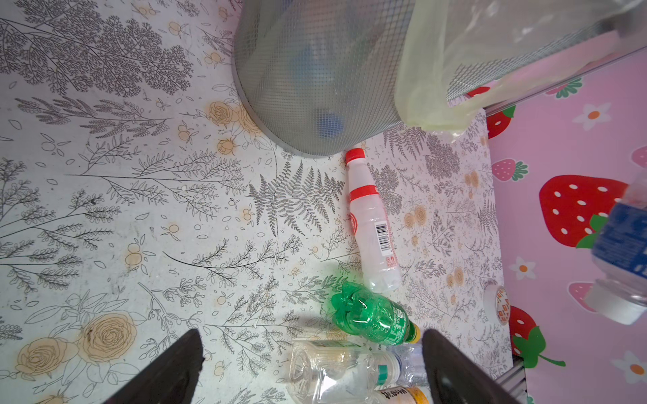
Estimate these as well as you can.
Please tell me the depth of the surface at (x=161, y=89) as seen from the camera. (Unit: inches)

9.8

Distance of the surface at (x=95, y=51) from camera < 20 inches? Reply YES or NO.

YES

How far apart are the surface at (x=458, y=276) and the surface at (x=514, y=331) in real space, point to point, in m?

0.359

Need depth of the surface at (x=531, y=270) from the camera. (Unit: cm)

64.9

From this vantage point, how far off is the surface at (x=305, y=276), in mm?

318

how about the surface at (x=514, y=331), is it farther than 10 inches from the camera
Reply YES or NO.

YES

